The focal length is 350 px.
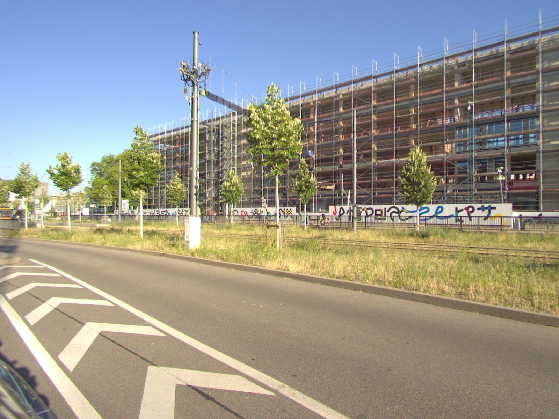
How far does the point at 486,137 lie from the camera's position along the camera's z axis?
124 feet

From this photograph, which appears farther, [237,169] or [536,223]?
[237,169]

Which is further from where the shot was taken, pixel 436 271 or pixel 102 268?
pixel 102 268

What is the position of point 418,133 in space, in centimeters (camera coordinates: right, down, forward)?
(1790, -954, 4421)

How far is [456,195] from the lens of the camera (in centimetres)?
4037

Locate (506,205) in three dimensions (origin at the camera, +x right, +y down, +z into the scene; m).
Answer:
(21.17, -0.39, 31.90)

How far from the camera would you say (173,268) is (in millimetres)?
9622

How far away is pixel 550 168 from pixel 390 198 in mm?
17433

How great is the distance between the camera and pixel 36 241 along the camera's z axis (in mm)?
22569

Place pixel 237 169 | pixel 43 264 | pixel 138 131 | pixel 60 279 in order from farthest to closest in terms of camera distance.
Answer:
pixel 237 169, pixel 138 131, pixel 43 264, pixel 60 279

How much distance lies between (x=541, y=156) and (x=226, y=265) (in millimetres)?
39829

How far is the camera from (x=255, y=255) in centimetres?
1121

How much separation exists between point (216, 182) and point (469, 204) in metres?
46.5

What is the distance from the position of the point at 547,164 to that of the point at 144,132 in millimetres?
38795

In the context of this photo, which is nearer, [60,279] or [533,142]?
[60,279]

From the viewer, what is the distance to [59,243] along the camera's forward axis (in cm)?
1988

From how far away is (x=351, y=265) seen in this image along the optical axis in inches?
351

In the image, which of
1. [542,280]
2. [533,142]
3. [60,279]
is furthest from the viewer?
[533,142]

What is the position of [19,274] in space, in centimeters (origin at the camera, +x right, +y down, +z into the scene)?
(-668, 162, 919)

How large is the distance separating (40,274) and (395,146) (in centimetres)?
4329

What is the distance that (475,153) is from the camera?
39825mm

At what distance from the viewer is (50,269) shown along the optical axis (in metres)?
9.91

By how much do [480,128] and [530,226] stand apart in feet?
43.5
